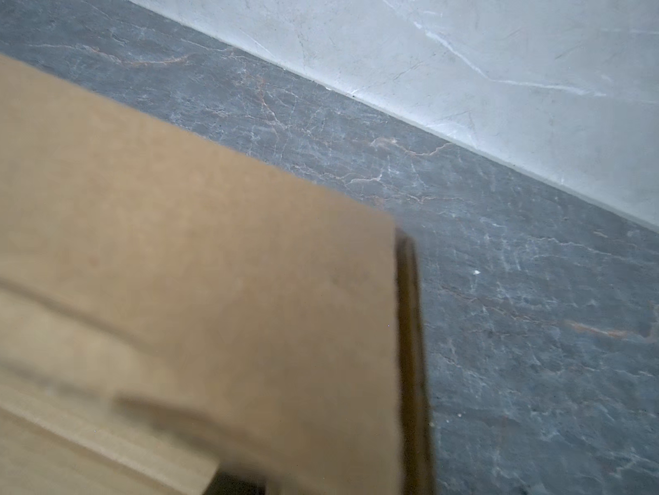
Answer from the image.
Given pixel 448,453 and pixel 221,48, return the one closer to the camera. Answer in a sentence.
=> The nearer one is pixel 448,453.
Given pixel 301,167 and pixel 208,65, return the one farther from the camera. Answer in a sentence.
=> My answer is pixel 208,65.
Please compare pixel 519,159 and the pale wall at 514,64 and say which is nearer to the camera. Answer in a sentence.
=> The pale wall at 514,64 is closest.
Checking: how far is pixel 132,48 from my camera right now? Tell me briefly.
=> Close to 0.316 m.
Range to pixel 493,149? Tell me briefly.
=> Somewhere near 0.386 m.
